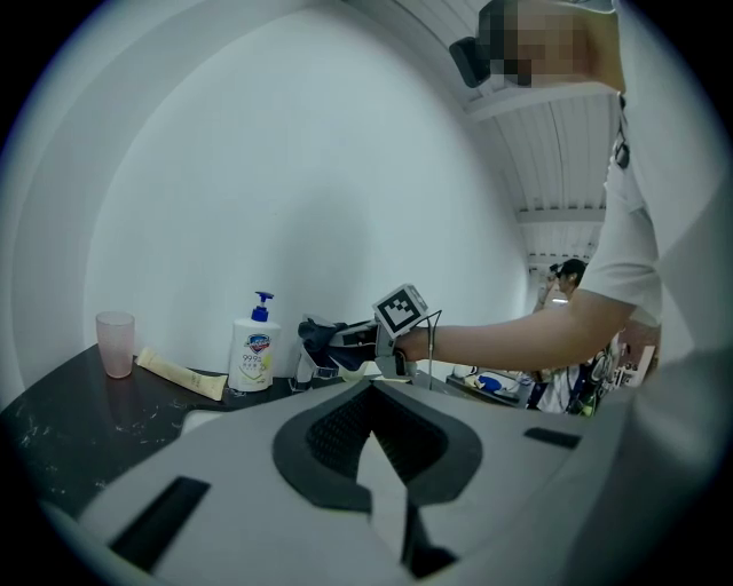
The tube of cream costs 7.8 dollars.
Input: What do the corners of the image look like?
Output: The corners are dark because of the round, fisheye-style view.
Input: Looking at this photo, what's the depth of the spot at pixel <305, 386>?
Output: 351 mm
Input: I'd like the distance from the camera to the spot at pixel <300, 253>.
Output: 399 mm
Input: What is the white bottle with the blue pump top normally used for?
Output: It is normally used to dispense liquid soap for washing hands.
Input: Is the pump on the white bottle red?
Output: No, it's blue.
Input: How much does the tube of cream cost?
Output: The tube of cream costs 7.8 dollars.
